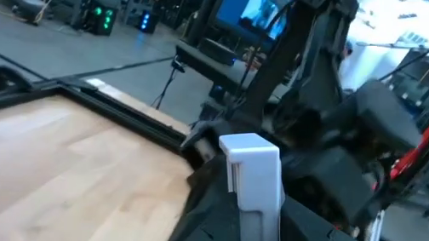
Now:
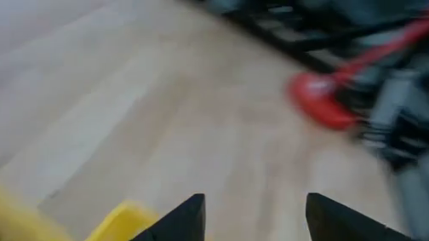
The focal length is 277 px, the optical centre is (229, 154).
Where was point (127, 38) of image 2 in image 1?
[79, 217]
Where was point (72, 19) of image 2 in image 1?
[12, 203]
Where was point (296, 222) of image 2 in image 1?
out of view
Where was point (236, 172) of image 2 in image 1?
out of view
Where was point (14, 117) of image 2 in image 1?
out of view
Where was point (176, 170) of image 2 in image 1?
out of view
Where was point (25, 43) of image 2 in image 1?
out of view
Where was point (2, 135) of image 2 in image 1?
out of view
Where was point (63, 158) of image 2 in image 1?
out of view
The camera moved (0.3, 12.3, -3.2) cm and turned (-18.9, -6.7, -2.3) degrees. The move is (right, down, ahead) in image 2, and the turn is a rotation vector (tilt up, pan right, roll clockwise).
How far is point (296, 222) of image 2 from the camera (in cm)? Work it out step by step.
Match in image 1: out of view, so can't triangulate
Depth by eye ≈ 31.7 cm
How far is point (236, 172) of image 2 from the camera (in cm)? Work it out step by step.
Match in image 1: out of view, so can't triangulate
Depth by eye ≈ 32.6 cm
